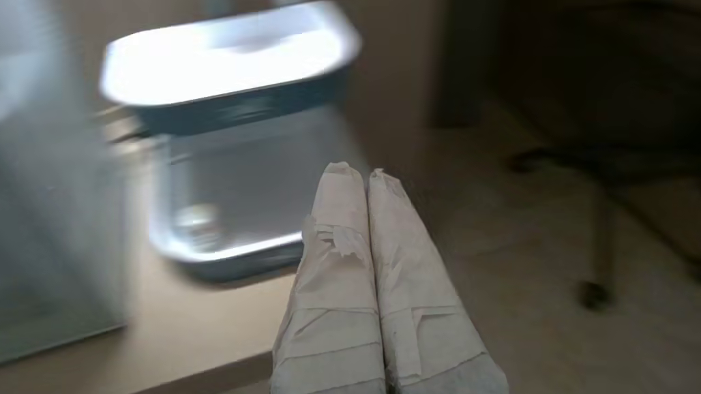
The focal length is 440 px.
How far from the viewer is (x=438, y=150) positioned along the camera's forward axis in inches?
88.50

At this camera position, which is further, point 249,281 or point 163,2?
point 163,2

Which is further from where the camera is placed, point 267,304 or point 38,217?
point 267,304

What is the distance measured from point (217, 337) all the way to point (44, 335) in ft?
0.719

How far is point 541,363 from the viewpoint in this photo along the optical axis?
1.472 meters

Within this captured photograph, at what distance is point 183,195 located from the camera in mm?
725

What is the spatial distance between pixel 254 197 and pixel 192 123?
22.8cm

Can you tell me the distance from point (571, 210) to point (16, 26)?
78.50 inches

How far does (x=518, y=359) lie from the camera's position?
4.845 ft

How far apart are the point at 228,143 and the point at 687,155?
4.871 ft

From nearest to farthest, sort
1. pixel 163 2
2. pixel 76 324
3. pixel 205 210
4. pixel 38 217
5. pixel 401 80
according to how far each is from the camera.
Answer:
pixel 38 217
pixel 76 324
pixel 205 210
pixel 163 2
pixel 401 80

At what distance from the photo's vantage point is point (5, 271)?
45.8 cm

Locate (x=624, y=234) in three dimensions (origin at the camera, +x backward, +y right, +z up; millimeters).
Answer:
(-1880, 1123, -158)

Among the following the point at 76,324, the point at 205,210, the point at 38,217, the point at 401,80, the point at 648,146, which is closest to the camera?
the point at 38,217

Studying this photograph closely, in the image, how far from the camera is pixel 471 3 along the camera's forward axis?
1921 mm

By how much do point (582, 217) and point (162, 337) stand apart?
6.019 feet

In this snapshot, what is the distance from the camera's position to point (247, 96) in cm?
55.8

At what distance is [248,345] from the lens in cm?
56.2

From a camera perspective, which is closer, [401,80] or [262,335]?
[262,335]

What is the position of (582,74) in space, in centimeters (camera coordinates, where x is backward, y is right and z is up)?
(-169.1, 84.7, 44.7)

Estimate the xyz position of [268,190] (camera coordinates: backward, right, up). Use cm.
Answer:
(-77.0, -14.5, 1.1)

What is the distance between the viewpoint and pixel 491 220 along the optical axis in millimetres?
1908

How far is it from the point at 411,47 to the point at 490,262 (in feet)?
3.143
